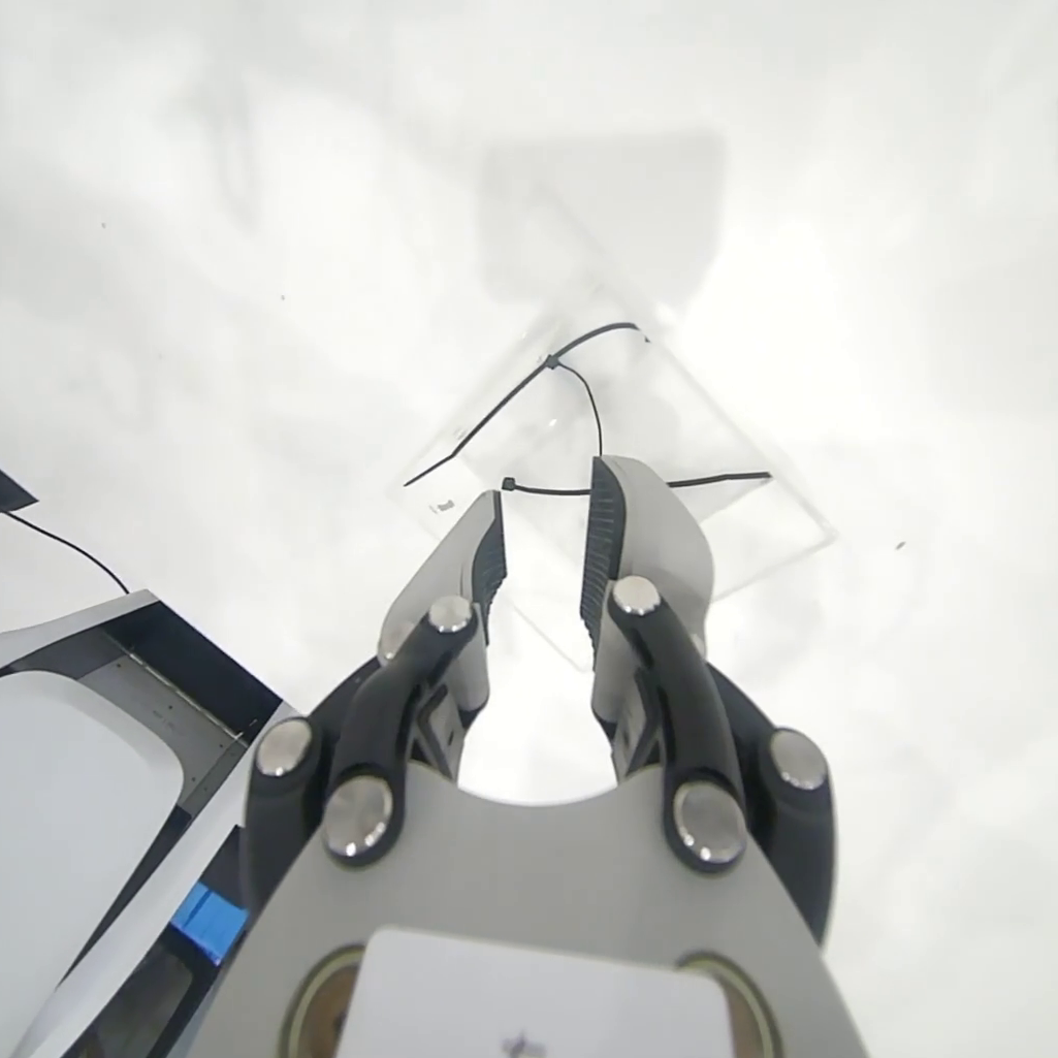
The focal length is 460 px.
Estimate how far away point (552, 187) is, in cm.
13.5
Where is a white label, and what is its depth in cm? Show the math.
Pixel: (436, 1001)
Edge pixels: (352, 999), (725, 999)
Apparent span = 725 - 352 = 373 px
Actual span ≈ 3.7 cm
Depth = focal length * actual span / apparent span = 460 * 3.7 / 373 = 4.6 cm
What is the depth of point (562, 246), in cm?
14.1
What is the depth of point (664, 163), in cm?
12.6
